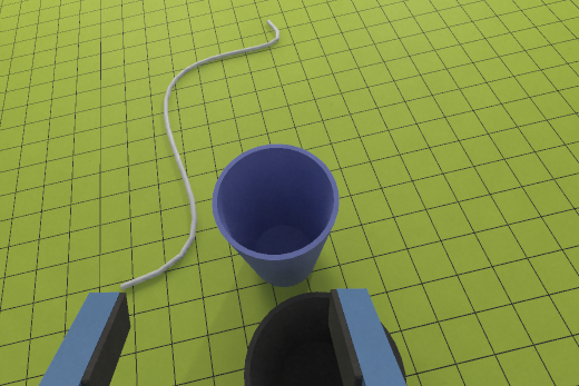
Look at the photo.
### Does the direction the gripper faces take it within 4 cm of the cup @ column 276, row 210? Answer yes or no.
no

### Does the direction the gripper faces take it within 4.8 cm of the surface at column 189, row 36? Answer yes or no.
no

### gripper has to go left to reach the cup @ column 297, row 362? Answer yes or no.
no

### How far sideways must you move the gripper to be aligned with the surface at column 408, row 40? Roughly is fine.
18 cm right

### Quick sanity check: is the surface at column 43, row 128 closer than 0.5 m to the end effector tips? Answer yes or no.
yes

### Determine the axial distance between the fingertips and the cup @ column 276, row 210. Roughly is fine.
18 cm

